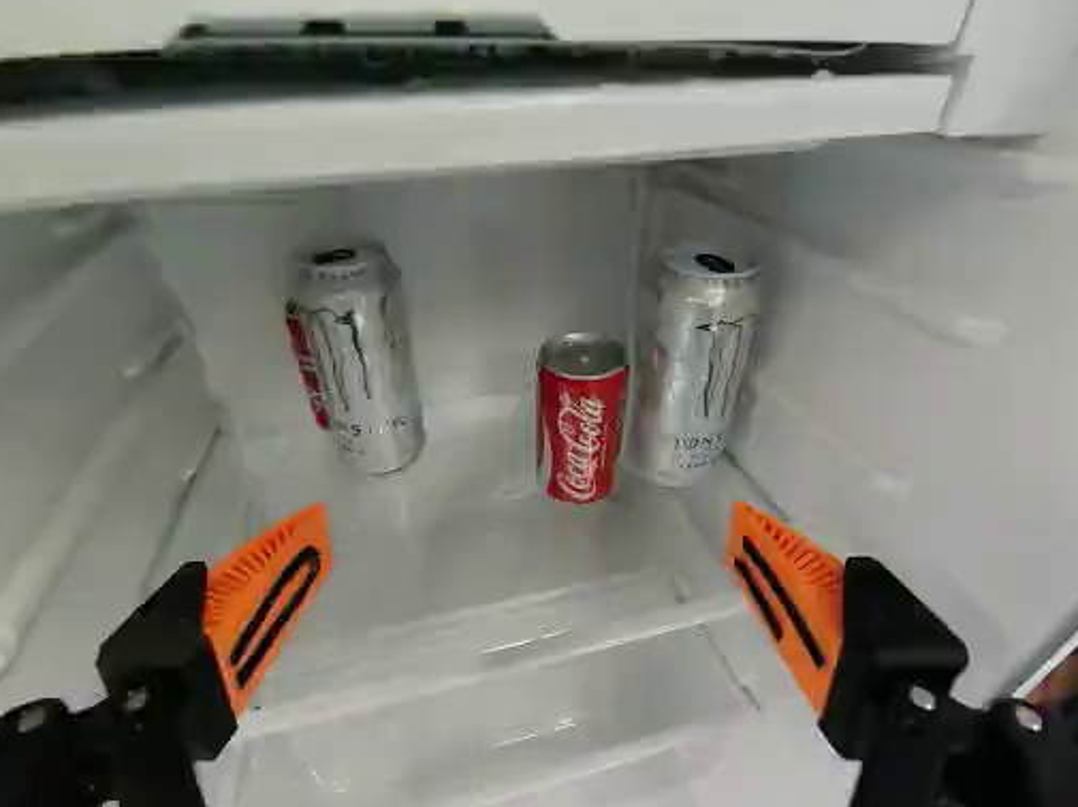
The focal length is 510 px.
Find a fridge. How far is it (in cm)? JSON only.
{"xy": [116, 92], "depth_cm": 11.5}
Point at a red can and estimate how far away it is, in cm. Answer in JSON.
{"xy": [581, 366], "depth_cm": 30.1}
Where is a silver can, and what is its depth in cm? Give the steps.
Pixel: (349, 295)
Endpoints: (315, 367), (410, 352)
Size in pixels = √((410 - 315)² + (367 - 352)²) = 96 px
Real size ≈ 6.0 cm
Distance from the camera = focal length · real size / size in pixels = 510 · 6.0 / 96 = 31.9 cm
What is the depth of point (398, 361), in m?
0.337
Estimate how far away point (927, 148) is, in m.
0.204
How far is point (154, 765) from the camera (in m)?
0.091
